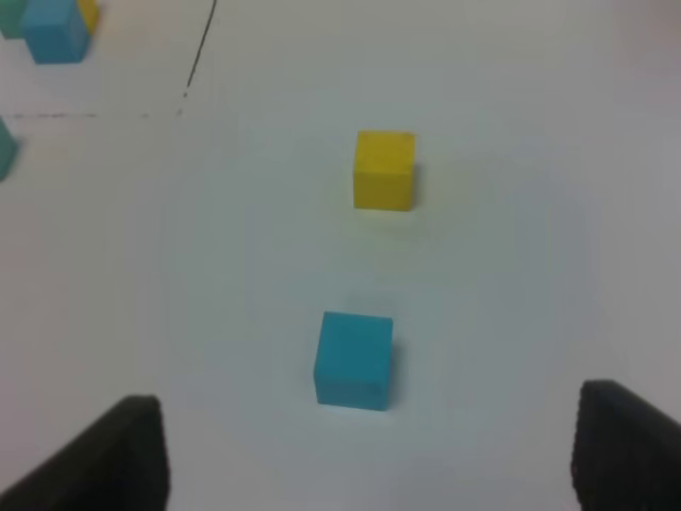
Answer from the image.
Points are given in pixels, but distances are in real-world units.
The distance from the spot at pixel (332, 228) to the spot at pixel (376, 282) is 5.5 cm.
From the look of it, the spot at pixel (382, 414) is 36.2 cm from the camera.
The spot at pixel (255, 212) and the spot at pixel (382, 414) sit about 17.6 cm from each other.
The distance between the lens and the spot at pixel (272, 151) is 49.6 cm.
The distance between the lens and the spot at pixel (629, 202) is 45.5 cm.
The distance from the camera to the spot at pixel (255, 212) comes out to 45.8 cm.
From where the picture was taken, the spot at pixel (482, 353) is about 38.4 cm away.
